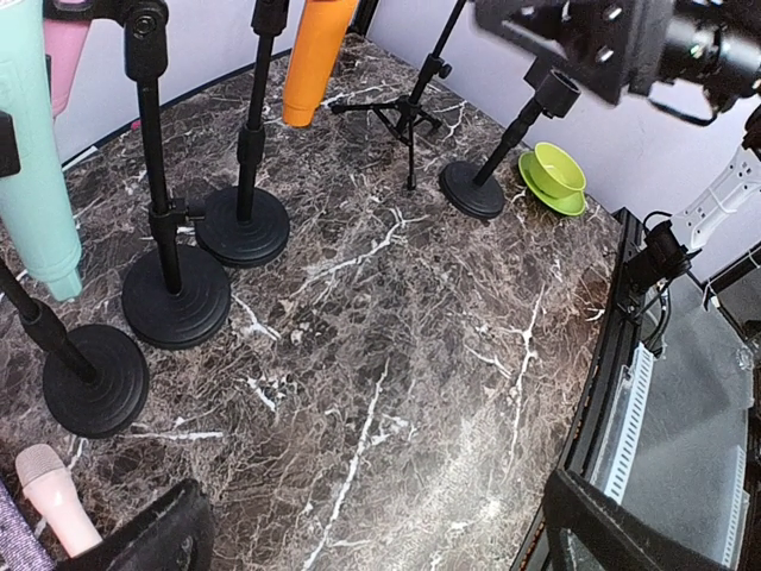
If the orange microphone near column 326, row 18 and the pale microphone near column 43, row 475 were accidentally swapped, on which side of the pale microphone near column 43, row 475 would the orange microphone near column 326, row 18 then be, right or left?
(A) left (B) right
(A)
Tapping the orange microphone near column 326, row 18 on its right side as the camera sees it: will that move the orange microphone near column 326, row 18 away from the pale microphone near column 43, row 475?
(A) yes (B) no
(B)
